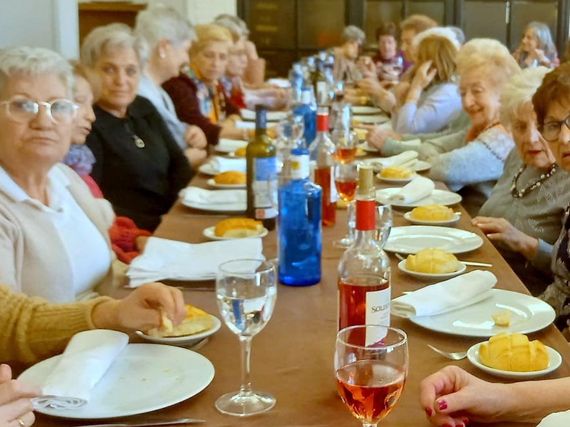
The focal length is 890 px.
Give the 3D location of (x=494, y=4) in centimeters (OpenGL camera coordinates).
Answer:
(218, 218, -906)

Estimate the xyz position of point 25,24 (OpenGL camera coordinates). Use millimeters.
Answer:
(-1379, 1019, -4999)

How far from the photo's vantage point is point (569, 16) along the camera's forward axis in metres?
8.96

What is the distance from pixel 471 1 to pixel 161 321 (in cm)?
801

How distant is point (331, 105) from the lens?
18.0 ft

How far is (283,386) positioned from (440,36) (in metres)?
3.62

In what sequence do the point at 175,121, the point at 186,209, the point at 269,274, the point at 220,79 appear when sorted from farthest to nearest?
the point at 220,79, the point at 175,121, the point at 186,209, the point at 269,274

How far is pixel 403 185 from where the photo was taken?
3.40 meters

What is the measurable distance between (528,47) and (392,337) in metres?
6.26

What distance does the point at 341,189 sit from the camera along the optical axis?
3003mm

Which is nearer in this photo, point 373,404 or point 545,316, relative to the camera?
point 373,404

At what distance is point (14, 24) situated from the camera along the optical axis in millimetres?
4983

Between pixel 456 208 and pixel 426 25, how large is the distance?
449 cm

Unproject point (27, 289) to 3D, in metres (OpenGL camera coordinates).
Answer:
(-0.62, -0.18, -2.27)

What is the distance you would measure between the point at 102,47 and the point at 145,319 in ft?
7.53

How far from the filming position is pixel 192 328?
5.71 feet

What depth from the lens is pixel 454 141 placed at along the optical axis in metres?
4.27

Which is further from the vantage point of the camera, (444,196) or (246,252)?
(444,196)

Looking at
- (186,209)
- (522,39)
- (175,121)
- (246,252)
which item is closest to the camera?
(246,252)

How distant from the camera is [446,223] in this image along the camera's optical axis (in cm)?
274

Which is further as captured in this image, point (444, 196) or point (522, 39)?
point (522, 39)

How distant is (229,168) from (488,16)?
611cm

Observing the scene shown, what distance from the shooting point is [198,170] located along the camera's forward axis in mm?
3919
